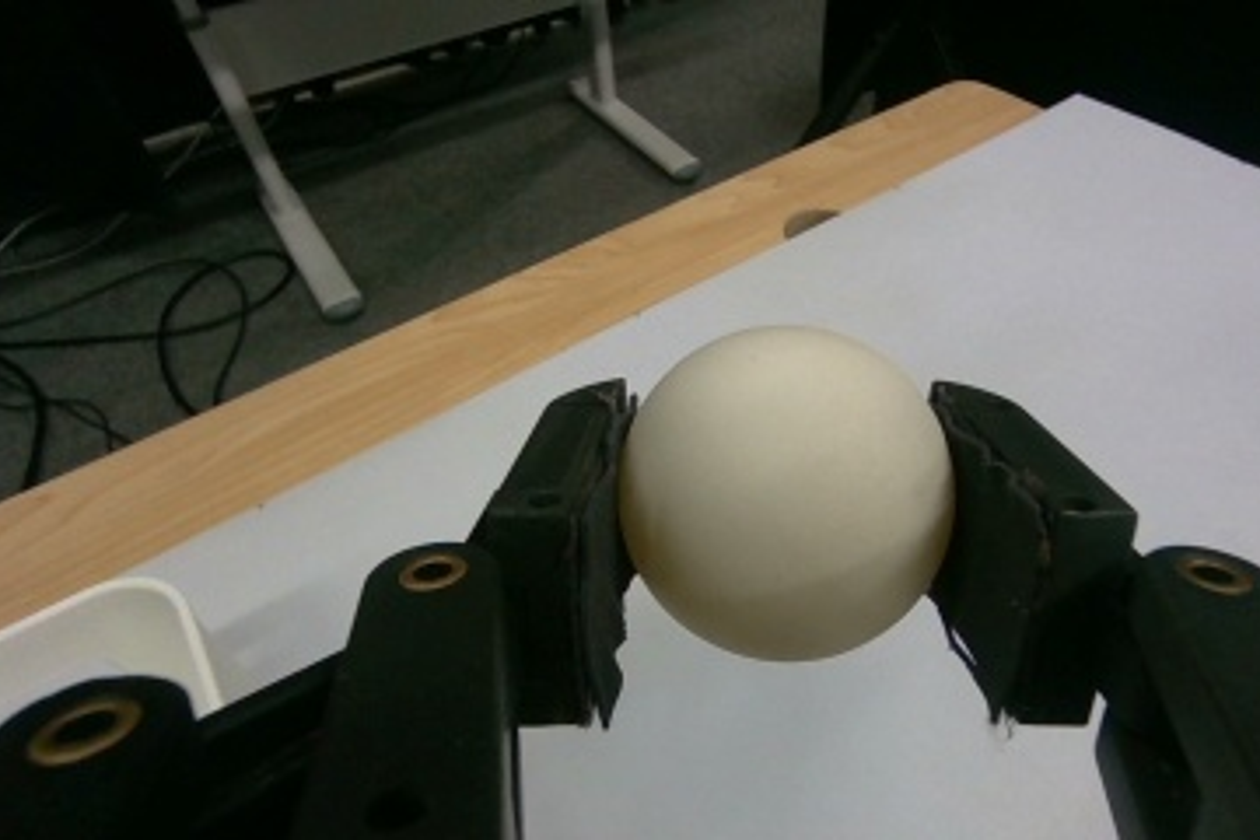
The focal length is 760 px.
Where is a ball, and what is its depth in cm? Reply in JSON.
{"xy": [785, 474], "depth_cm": 8.4}
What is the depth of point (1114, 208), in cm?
46.4
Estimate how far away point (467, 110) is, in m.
1.830
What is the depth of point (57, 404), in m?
1.233
